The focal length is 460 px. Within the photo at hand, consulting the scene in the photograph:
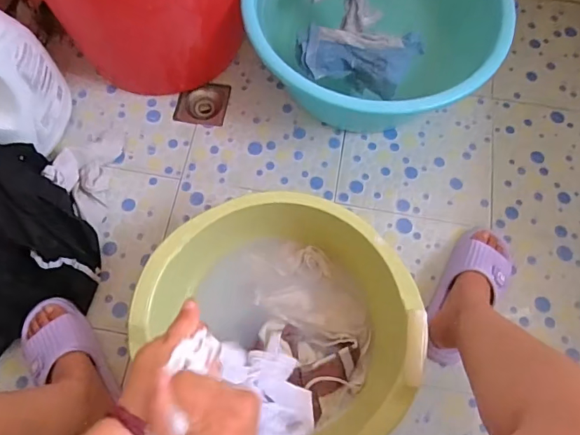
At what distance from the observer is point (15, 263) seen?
73.4cm

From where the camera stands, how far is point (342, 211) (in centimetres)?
66.9

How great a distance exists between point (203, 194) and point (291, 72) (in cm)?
28.1

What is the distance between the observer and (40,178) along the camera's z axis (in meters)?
0.773

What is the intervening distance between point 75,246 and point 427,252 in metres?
0.614

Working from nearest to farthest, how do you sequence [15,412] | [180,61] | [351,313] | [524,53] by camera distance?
[15,412] < [351,313] < [180,61] < [524,53]

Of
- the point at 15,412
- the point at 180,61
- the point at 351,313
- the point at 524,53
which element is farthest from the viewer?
the point at 524,53

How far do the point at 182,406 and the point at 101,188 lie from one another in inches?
25.50

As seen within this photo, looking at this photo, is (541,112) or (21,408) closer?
(21,408)

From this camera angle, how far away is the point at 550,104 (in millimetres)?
940

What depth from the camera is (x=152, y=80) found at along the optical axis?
0.892 meters

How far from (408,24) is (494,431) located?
691 mm

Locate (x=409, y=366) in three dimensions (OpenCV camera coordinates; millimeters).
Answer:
(155, 193, 591)

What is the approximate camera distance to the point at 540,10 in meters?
0.999

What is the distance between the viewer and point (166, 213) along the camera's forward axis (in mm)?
851

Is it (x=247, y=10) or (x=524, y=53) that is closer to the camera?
(x=247, y=10)

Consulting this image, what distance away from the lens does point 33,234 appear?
73.5 centimetres

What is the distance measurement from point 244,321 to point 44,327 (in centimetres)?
31.9

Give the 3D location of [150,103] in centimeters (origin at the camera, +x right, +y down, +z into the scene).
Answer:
(-28.4, -23.3, 93.1)

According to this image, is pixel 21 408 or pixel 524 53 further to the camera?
pixel 524 53

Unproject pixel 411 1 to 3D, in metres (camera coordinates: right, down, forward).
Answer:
(0.221, -0.395, 0.831)

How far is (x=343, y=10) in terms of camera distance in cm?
81.6

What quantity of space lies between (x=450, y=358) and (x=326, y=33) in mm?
595
